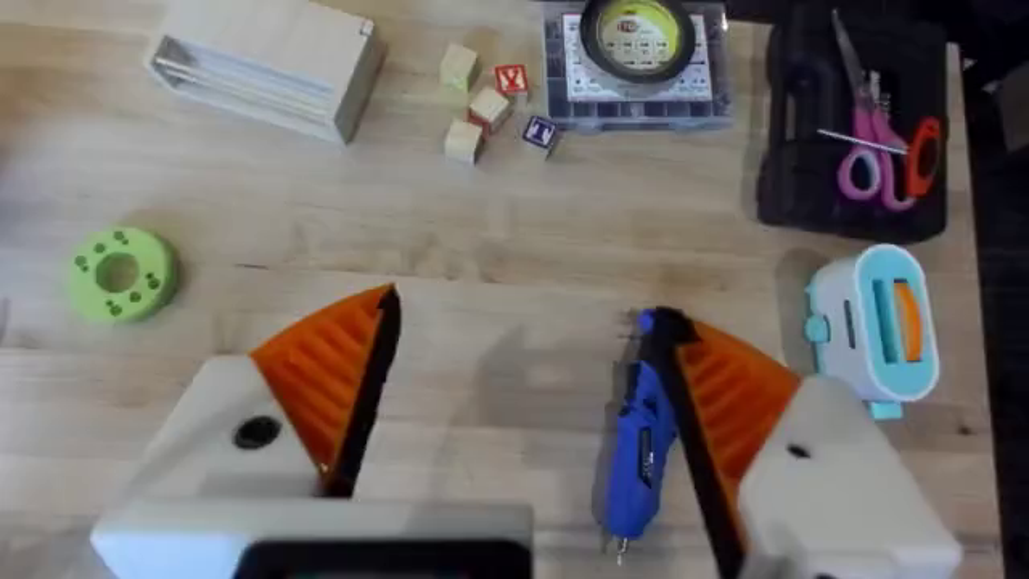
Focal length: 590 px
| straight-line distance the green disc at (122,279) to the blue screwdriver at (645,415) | 0.493 m |
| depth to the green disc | 0.543 m |
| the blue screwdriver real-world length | 0.146 m |
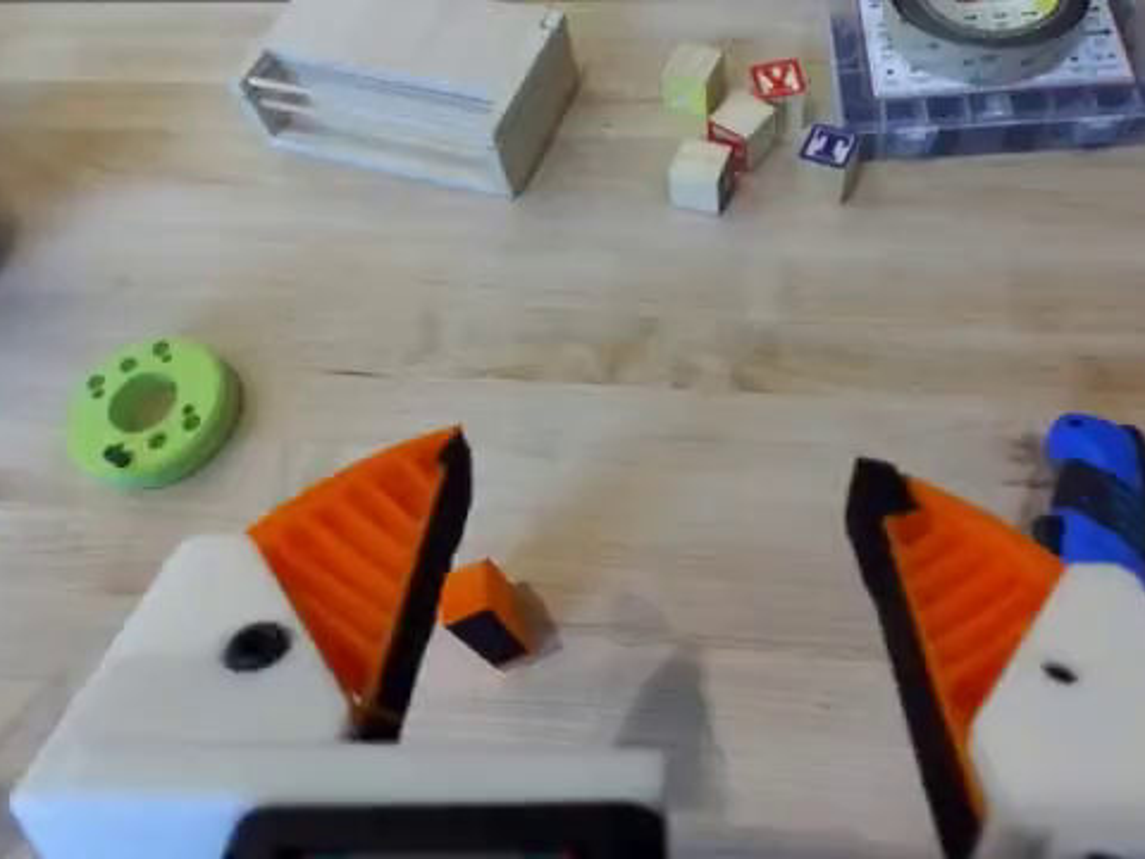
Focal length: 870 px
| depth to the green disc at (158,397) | 0.495 m |
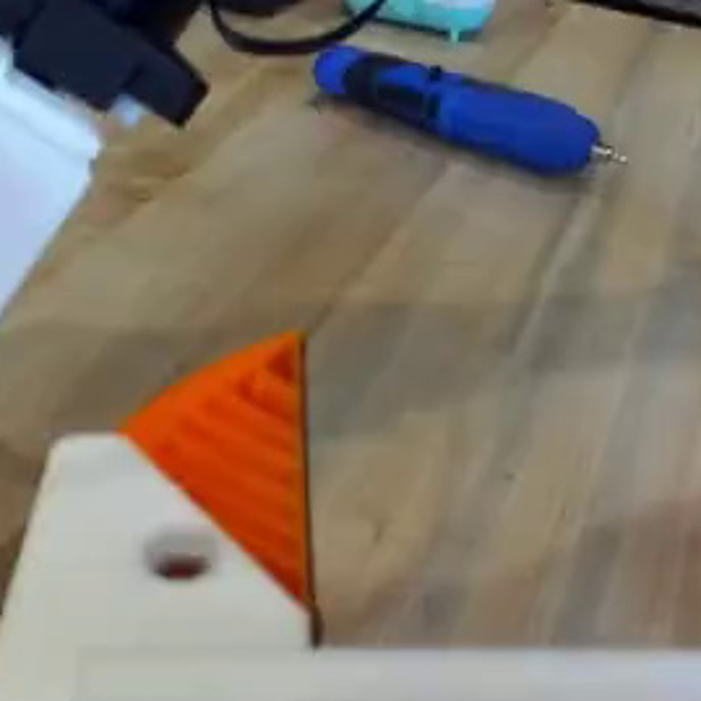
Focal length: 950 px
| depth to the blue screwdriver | 0.607 m |
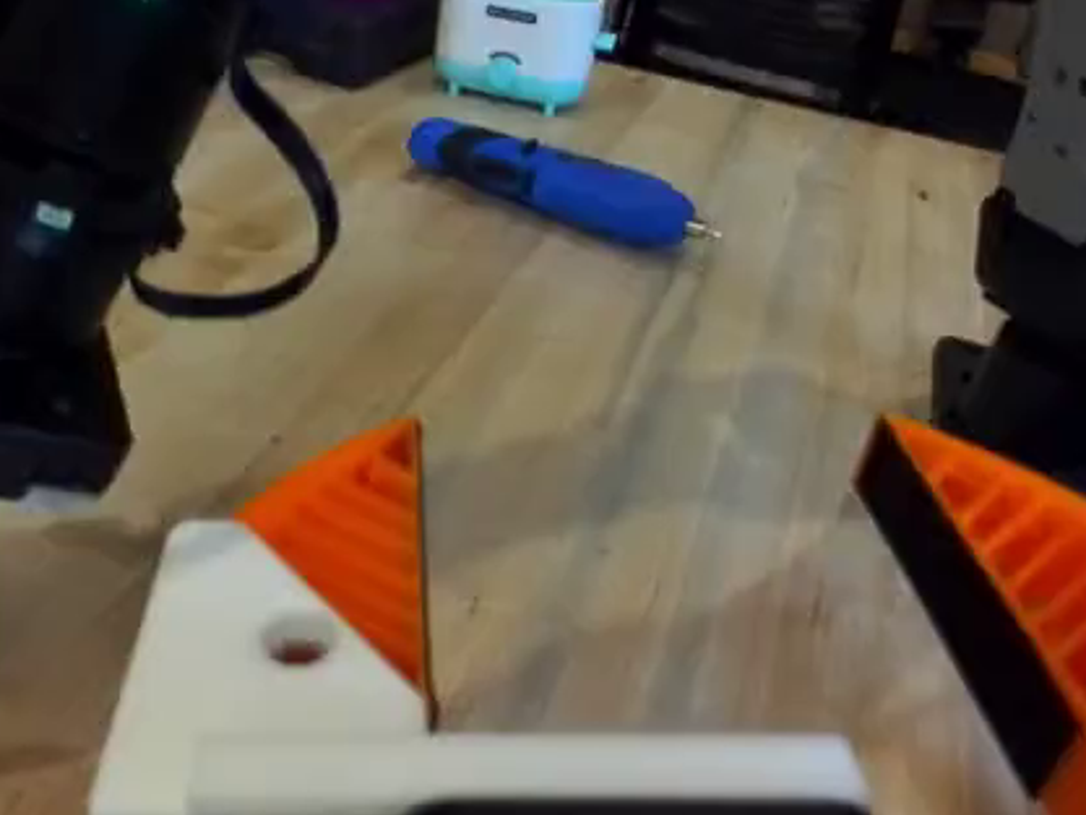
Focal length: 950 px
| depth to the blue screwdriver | 0.605 m |
